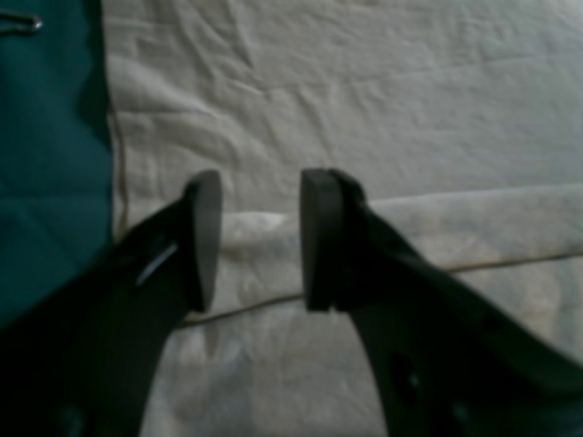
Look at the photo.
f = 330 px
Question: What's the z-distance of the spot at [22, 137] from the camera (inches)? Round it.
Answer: 7 in

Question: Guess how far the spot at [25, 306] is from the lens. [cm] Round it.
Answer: 17 cm

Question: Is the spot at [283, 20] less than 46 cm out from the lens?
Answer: yes

